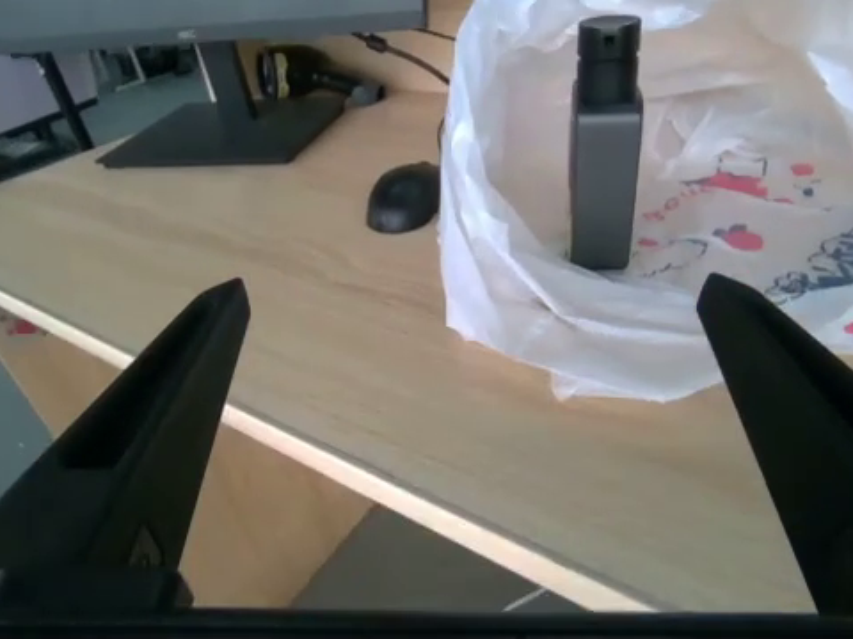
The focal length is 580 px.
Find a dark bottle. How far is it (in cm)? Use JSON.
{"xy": [606, 151], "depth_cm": 31.5}
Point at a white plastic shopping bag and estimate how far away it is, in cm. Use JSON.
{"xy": [757, 231], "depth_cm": 37.3}
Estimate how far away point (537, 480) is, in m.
0.238
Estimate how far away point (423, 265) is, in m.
0.393
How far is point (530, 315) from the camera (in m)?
0.285
